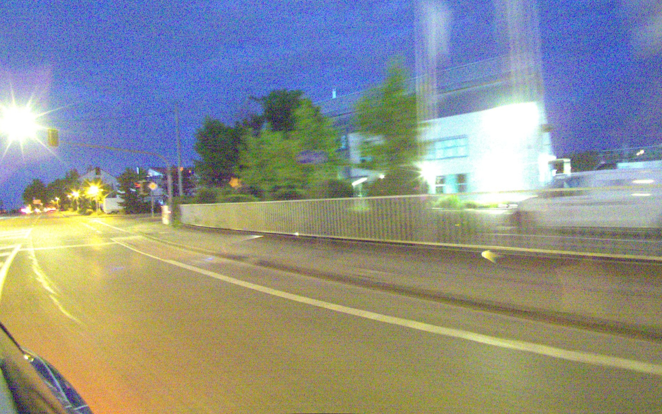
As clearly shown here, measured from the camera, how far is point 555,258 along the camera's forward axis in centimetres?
641

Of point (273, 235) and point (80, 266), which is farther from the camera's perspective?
point (273, 235)

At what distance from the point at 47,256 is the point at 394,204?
12.0 meters

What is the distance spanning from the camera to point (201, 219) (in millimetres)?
19067

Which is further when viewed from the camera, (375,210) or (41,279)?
(375,210)

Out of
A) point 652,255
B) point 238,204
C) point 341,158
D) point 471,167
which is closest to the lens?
point 652,255

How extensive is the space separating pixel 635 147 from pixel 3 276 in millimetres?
69476

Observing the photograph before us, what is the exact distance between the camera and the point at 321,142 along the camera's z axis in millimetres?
14688

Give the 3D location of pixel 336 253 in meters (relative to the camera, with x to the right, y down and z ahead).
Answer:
(0.30, 1.31, 9.77)

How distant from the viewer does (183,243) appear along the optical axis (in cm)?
1474

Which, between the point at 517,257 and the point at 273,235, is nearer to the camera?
the point at 517,257

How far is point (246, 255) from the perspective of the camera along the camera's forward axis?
1024cm

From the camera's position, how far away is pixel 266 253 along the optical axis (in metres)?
10.4

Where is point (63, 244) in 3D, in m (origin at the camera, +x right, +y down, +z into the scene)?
(-12.60, 1.81, 16.53)

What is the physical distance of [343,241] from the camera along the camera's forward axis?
409 inches

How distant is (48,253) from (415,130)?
46.5 ft

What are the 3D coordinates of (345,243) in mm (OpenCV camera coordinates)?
(575, 1073, 10191)

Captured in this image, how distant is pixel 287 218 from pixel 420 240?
5420mm

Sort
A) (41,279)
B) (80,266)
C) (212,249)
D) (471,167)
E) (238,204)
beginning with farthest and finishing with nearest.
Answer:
(471,167) → (238,204) → (212,249) → (80,266) → (41,279)

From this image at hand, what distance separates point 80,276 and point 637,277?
11.0 m

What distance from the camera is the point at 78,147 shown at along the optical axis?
69.7 ft

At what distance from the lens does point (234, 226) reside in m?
15.8

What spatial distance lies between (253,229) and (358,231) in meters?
6.36
